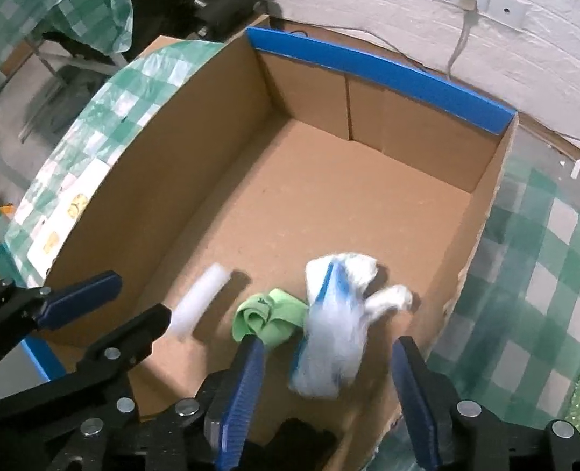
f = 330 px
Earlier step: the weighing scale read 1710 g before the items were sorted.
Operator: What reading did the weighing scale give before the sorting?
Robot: 1710 g
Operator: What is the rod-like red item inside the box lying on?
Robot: The rod-like item is white, not red, and it lies on the brown bottom of the box.
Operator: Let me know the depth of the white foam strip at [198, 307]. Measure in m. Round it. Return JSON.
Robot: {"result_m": 0.24}
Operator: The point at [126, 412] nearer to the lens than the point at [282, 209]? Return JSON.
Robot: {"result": true}
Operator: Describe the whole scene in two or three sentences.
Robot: An open brown cardboard box with a blue edge sits on a green-and-white checked cloth, near a white-painted wall. Inside it are a pale rod-like item, a crumpled green item, and a bundle of white and blue crumpled material. Black gripper parts reach in from the bottom and left of the view.
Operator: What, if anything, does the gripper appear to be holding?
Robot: The gripper does not appear to be holding anything.
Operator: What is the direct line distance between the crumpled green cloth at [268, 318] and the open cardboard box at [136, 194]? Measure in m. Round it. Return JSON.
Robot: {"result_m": 0.14}
